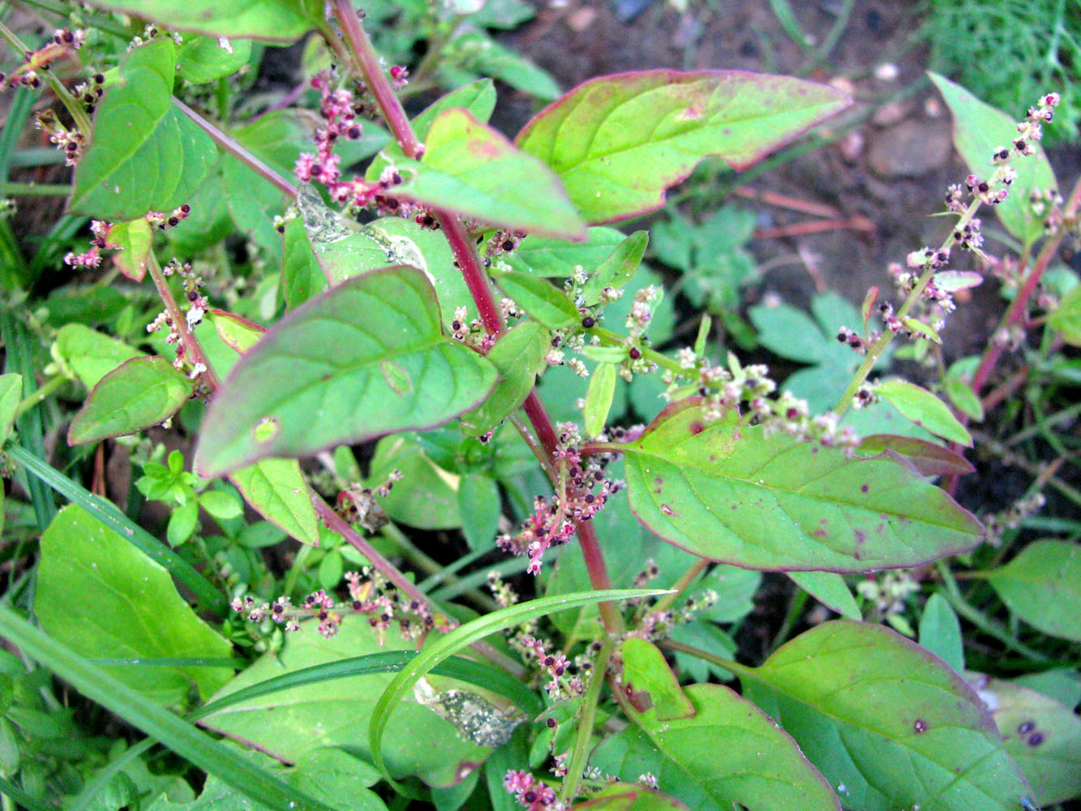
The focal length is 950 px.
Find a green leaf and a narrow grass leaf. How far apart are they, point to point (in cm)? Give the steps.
Green leaf: pixel (785, 499), depth ≈ 13.9 cm
Narrow grass leaf: pixel (466, 641), depth ≈ 14.4 cm
Gap across the image ≈ 5.2 cm
Depth gap = 14.4 − 13.9 = 0.5 cm
Total distance = √(gap across the image² + depth gap²) = √(5.2² + 0.5²) = 5.2 cm
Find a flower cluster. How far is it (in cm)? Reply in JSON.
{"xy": [969, 227], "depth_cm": 15.0}
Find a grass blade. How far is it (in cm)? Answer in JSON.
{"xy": [383, 664], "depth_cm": 15.8}
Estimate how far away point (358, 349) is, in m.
0.118
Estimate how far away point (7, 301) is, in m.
0.206
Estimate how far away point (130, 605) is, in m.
0.179
